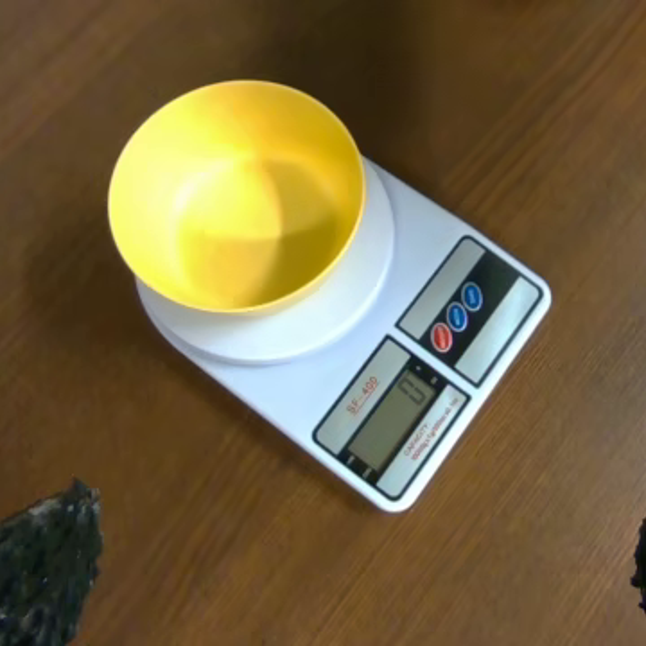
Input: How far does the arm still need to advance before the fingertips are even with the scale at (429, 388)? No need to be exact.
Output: 19 cm
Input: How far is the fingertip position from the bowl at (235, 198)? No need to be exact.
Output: 25 cm
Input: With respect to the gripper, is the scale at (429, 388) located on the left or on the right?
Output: Right
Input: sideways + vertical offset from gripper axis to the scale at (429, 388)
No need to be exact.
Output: 3 cm to the right, 10 cm down
